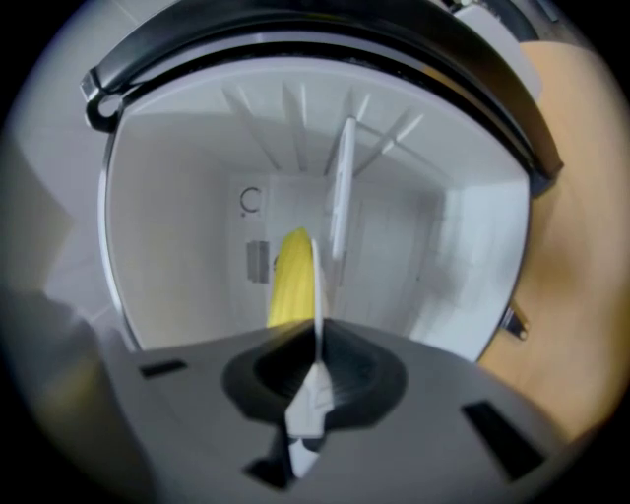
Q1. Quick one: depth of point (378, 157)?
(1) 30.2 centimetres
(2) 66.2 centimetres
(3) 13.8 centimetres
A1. 3

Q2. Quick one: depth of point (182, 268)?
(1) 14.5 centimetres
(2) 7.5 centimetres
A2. 1

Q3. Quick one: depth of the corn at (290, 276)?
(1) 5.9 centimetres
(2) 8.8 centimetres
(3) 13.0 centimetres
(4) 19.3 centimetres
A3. 3

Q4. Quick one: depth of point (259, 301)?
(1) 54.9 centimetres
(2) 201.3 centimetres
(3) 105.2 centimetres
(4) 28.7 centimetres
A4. 4

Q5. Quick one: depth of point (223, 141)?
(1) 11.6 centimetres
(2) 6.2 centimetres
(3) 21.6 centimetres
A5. 1

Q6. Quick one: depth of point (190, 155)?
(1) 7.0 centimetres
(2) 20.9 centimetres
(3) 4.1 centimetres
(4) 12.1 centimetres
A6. 4

